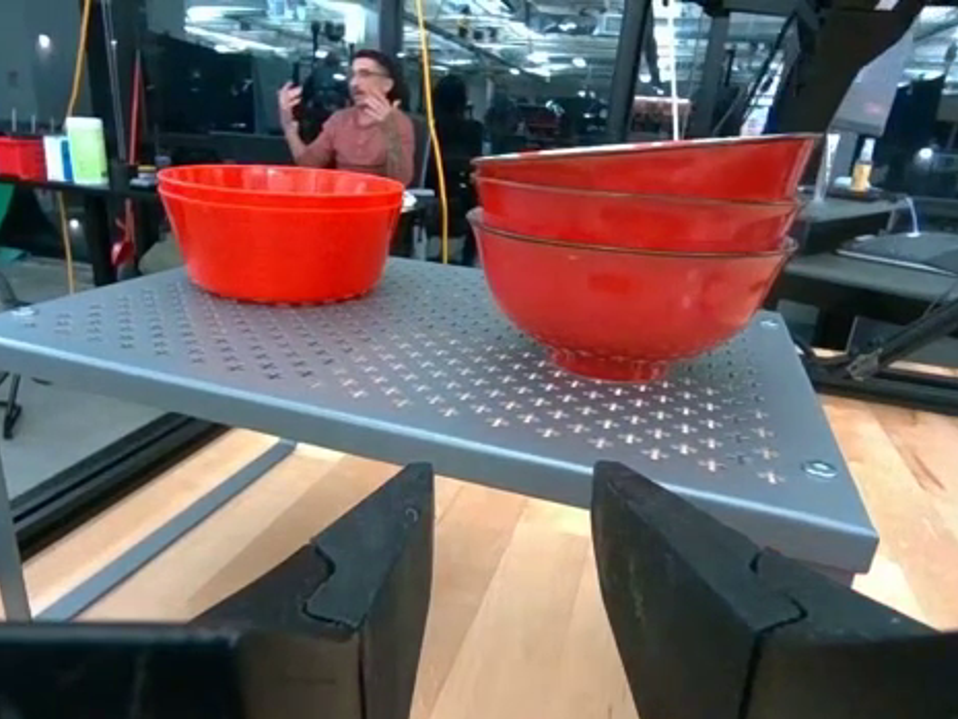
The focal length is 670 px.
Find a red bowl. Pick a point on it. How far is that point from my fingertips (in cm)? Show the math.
Where the fingertips would meet: pixel (519, 491), depth ≈ 11.0 cm
Red bowl: pixel (283, 229), depth ≈ 30.7 cm
Forward = object depth − fingertip depth = 30.7 − 11.0 = 19.7 cm
Right of the fingertips ≈ -9.0 cm
Down from the fingertips ≈ -8.6 cm
Distance = √(forward² + right² + down²) = √(19.7² + (-9.0)² + (-8.6)²) = 23.3 cm
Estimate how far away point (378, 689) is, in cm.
6.4
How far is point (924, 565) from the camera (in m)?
0.425
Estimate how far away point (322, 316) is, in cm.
31.2
